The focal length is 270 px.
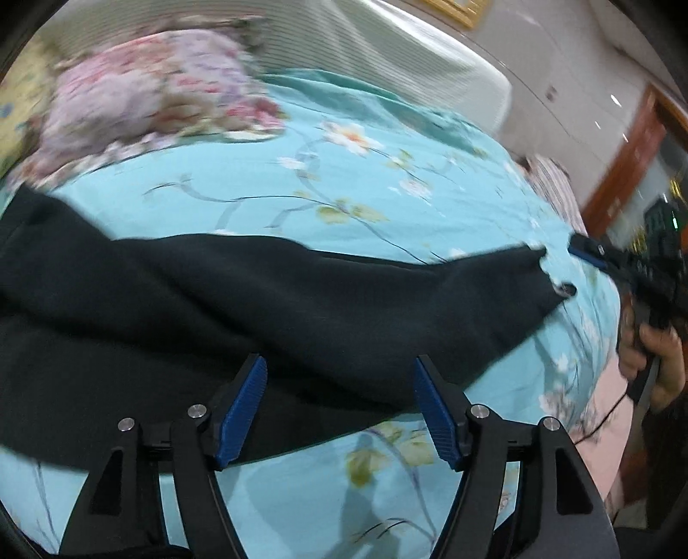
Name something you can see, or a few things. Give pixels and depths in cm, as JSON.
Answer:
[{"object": "turquoise flowered bedspread", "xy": [353, 188], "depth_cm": 31.6}, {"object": "dark pants", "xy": [267, 301], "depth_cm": 14.4}]

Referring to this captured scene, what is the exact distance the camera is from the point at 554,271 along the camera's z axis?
0.33 m

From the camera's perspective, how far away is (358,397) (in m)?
0.16

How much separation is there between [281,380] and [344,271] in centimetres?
9.0

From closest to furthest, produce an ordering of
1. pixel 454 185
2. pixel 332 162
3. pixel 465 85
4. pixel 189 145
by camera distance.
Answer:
pixel 189 145 → pixel 332 162 → pixel 454 185 → pixel 465 85

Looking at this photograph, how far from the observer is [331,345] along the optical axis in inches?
5.74

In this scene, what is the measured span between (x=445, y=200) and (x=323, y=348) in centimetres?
32.2

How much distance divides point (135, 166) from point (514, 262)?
1.604 feet

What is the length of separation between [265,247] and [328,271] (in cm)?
4.8

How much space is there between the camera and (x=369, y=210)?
0.967 feet

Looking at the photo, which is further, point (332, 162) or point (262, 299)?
point (332, 162)

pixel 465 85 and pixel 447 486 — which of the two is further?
pixel 465 85

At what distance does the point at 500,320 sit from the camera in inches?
9.18

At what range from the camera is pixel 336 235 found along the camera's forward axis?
0.25 m

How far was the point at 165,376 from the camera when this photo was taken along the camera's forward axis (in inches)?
4.95

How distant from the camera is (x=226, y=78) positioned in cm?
28.3

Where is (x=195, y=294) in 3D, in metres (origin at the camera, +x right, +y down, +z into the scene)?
(-0.081, 0.003, 0.133)

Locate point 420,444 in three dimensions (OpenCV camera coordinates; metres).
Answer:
(0.056, 0.107, 0.153)
